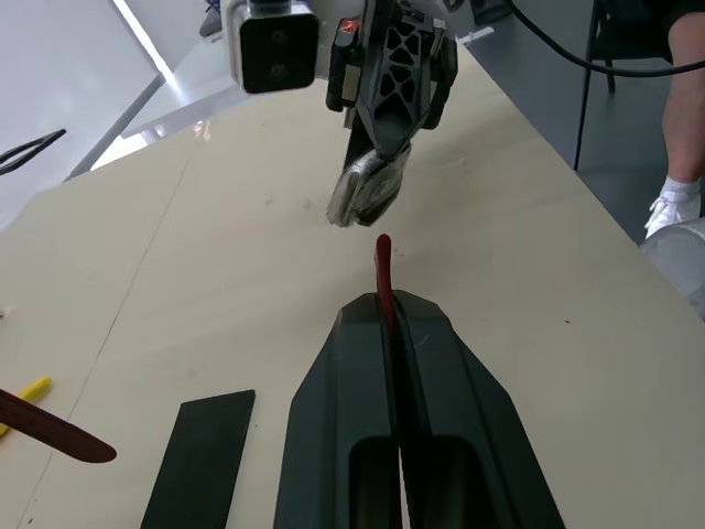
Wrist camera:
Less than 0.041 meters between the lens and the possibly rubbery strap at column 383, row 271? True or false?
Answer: False
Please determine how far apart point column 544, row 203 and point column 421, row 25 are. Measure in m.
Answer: 0.157
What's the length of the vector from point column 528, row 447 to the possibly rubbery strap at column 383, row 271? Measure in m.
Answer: 0.047
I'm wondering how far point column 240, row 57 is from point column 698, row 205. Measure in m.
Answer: 1.226
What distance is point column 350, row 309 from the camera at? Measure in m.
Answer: 0.084
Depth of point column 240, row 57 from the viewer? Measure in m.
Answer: 0.217
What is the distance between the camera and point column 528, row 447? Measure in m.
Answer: 0.061
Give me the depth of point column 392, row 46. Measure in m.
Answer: 0.189
